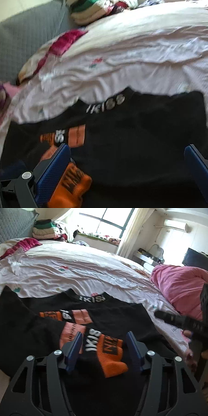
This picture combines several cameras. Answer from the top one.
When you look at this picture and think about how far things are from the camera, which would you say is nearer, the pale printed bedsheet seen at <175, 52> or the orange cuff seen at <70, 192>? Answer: The orange cuff
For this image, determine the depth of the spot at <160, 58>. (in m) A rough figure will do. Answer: 0.37 m
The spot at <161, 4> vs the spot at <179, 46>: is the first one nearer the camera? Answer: No
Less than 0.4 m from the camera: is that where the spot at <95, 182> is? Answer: Yes
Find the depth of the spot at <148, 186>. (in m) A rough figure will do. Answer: 0.15 m
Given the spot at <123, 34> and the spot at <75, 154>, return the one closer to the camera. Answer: The spot at <75, 154>
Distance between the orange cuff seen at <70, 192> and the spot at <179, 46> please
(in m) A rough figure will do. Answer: 0.48 m
